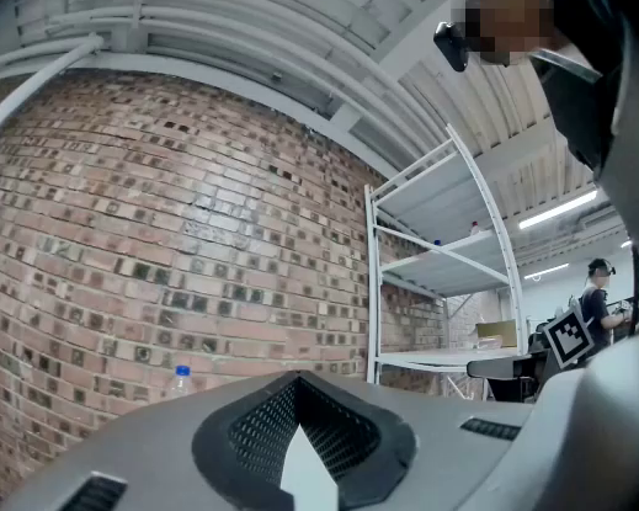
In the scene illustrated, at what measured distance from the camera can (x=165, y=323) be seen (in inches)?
16.61

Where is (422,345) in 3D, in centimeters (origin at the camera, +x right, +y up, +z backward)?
(72.3, -60.1, -112.0)

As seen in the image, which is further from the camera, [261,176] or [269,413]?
[261,176]

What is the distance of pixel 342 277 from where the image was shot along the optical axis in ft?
2.86

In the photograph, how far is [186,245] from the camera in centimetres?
53.1

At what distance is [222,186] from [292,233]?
35.0cm

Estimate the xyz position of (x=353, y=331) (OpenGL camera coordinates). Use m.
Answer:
(0.163, -0.348, -0.809)

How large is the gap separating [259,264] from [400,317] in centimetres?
88.3

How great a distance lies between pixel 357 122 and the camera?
1610mm

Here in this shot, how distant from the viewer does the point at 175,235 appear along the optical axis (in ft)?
1.70

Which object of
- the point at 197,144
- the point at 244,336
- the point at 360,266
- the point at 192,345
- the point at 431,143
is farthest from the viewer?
the point at 431,143

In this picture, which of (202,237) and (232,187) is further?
(232,187)

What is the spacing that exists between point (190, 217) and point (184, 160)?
275 millimetres

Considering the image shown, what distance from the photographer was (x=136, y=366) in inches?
12.89

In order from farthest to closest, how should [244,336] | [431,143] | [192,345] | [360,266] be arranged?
[431,143] > [360,266] > [244,336] > [192,345]

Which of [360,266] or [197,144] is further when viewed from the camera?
[360,266]

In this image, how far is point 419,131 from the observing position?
134.5cm

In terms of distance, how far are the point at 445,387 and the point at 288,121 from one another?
7.224 feet

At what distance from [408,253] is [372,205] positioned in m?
0.49

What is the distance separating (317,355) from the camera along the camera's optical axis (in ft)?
2.20

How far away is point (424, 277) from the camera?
3.336ft

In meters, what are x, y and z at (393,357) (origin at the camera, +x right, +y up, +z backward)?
(0.322, -0.427, -0.702)

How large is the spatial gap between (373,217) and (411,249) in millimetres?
528
